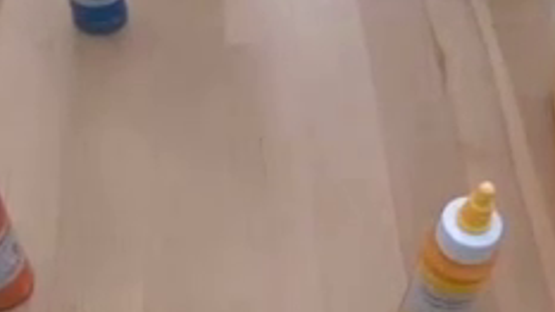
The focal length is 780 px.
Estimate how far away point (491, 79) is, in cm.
52.0
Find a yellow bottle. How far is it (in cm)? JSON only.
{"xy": [453, 272], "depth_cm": 34.6}
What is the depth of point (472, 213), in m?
0.329
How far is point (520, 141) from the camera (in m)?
0.494
